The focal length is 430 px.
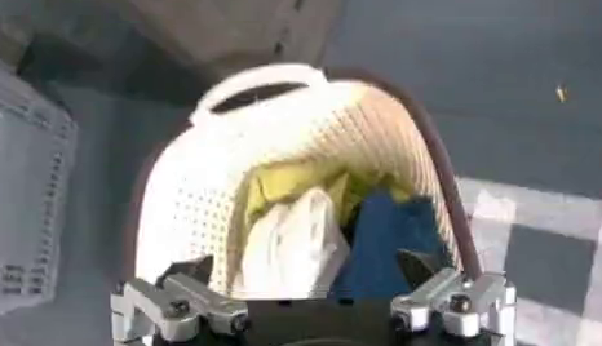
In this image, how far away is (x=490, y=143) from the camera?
518mm

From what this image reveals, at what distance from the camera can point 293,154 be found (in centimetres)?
48.6

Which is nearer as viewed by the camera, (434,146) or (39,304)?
(434,146)

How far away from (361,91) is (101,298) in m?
0.54

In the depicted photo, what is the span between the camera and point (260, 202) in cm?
49.5

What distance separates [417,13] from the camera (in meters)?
0.61

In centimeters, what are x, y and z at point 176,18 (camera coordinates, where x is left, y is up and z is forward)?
(11.5, 14.2, 38.5)

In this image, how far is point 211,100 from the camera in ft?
1.28

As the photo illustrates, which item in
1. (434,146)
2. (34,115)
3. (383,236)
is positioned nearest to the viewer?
(434,146)

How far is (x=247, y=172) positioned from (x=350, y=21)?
310 mm

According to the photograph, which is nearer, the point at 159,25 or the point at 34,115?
the point at 159,25

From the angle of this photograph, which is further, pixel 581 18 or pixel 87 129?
pixel 87 129

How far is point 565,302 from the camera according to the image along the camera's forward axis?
44.4 centimetres

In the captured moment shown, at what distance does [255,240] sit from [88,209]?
401mm

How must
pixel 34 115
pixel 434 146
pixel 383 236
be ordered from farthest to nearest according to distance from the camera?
pixel 34 115, pixel 383 236, pixel 434 146

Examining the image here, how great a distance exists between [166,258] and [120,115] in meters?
0.42

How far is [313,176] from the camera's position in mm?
492

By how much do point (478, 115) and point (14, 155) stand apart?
63.0 centimetres

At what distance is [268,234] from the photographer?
1.513 ft

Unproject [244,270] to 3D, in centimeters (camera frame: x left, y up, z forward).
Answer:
(6.3, -10.8, 47.5)

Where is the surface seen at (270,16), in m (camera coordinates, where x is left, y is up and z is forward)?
(0.035, 0.182, 0.488)

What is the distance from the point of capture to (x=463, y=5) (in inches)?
22.97

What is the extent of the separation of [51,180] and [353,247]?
0.50 m
